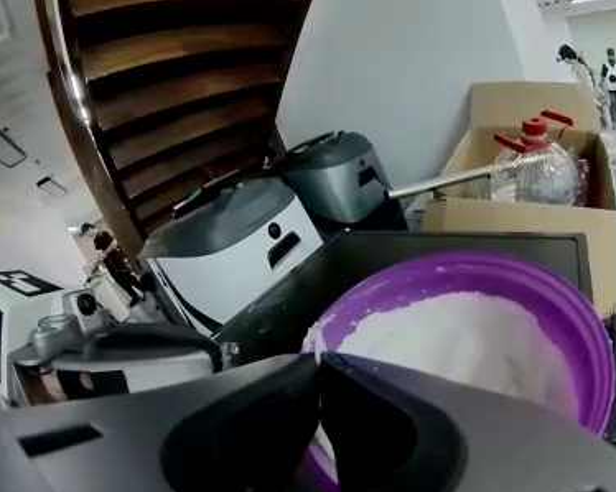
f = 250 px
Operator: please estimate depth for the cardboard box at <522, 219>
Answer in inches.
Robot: 19.1 in
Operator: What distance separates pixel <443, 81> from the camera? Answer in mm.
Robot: 984 mm
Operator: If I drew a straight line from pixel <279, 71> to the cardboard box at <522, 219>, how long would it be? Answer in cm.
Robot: 169.0 cm
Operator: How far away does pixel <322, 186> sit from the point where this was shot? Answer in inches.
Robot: 45.5 in
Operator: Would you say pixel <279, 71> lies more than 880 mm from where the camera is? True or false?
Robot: true
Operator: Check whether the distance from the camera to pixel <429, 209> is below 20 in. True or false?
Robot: false
